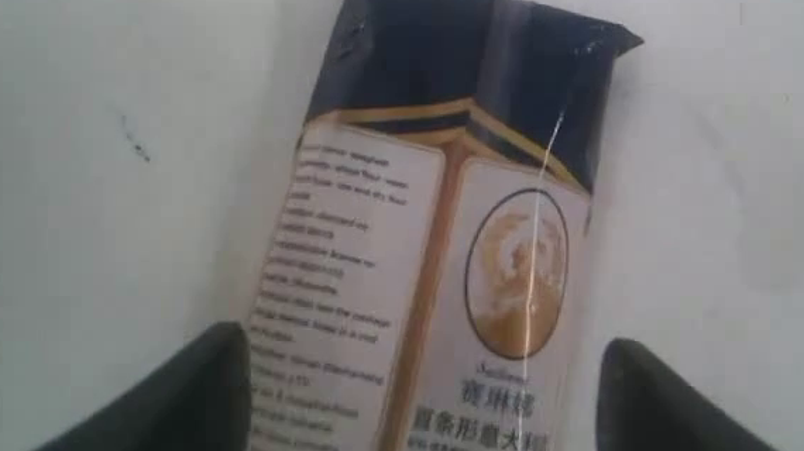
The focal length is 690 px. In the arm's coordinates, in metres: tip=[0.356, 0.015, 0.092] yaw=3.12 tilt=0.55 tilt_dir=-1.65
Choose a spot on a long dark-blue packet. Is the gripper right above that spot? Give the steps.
Long dark-blue packet: at (432, 272)
Spot straight below the gripper: (413, 365)
Error right in the picture ≈ 0.004 m
Error up in the picture ≈ 0.025 m
Picture right, in the arm's axes = (cos(yaw), sin(yaw)) = (cos(3.12), sin(3.12)) = (-1.000, 0.022)
Picture up, in the arm's axes = (-sin(yaw), cos(yaw)) = (-0.022, -1.000)
Move = error right × picture right + error up × picture up = 0.004 × (-1.000, 0.022) + 0.025 × (-0.022, -1.000) = (-0.005, -0.025) m
New position = tip + move = (0.356, 0.015) + (-0.005, -0.025) = (0.351, -0.010) m
Distance to move = √((-0.005)² + (-0.025)²) = 0.025 m
Lined up (within 0.02 m)? 0.025 ≥ 0.02, so no
